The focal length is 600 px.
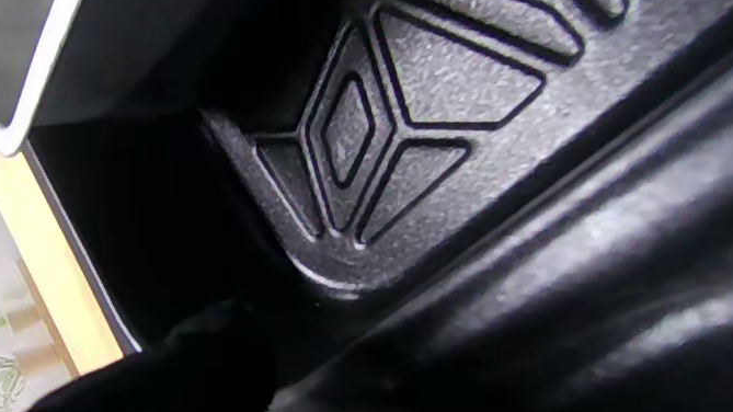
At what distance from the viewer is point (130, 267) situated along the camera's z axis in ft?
0.566

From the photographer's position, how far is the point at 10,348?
637 millimetres

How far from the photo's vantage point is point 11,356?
0.634 meters

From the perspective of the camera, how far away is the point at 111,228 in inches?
6.89
